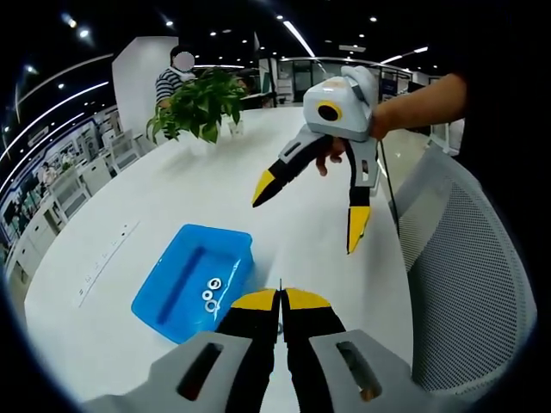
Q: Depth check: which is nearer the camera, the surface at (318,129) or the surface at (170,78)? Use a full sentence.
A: Of the surface at (318,129) and the surface at (170,78), the shallower in depth is the surface at (318,129).
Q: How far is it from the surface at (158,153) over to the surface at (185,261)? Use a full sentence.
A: The actual distance between the surface at (158,153) and the surface at (185,261) is close to 85.6 cm.
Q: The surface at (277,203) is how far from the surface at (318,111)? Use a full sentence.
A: The segment joining the surface at (318,111) and the surface at (277,203) has a length of 23.0 cm.
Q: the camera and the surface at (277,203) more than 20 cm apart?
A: Yes.
